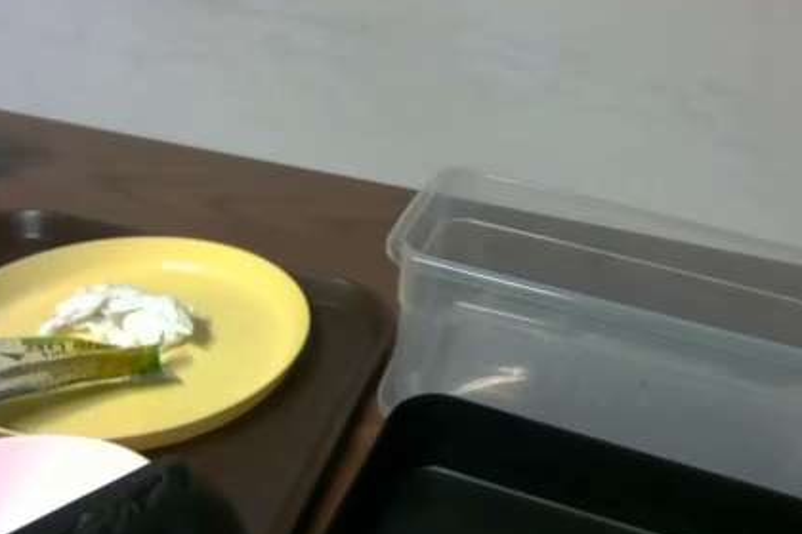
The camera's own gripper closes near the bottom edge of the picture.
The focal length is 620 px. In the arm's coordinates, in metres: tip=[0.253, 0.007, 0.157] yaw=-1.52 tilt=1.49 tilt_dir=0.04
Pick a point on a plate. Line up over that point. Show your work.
Plate: pixel (212, 321)
Spot straight below the gripper: below the picture
Error right in the picture ≈ -0.152 m
Error up in the picture ≈ 0.252 m
Picture right, in the arm's axes = (cos(yaw), sin(yaw)) = (cos(-1.52), sin(-1.52)) = (0.051, -0.999)
Picture up, in the arm's axes = (-sin(yaw), cos(yaw)) = (0.999, 0.051)
Move = error right × picture right + error up × picture up = -0.152 × (0.051, -0.999) + 0.252 × (0.999, 0.051) = (0.244, 0.165) m
Goal = tip + move = (0.253, 0.007) + (0.244, 0.165) = (0.497, 0.172) m
Distance to move = √(0.244² + 0.165²) = 0.295 m
Lined up to begin with (within 0.02 m)? 0.295 ≥ 0.02, so no
